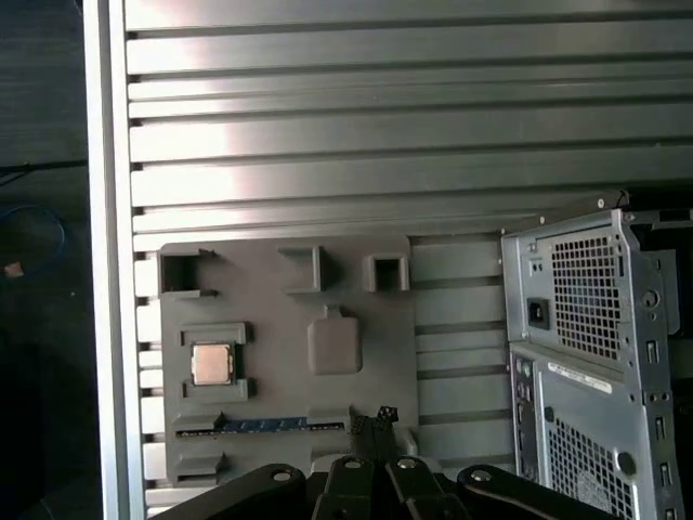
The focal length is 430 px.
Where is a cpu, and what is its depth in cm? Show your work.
Pixel: (212, 365)
Edge pixels: (192, 365), (232, 365)
Size in pixels = 232 - 192 = 40 px
Physical size ~ 3.3 cm
Distance from the camera = focal length * physical size / size in pixels = 430 * 3.3 / 40 = 35.5 cm
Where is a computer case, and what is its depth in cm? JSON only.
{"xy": [590, 325], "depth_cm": 27.1}
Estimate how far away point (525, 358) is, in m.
0.344
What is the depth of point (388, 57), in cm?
38.9
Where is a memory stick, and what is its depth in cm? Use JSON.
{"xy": [266, 426], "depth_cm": 35.7}
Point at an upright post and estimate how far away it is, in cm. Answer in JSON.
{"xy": [317, 269], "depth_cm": 33.6}
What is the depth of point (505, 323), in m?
0.386
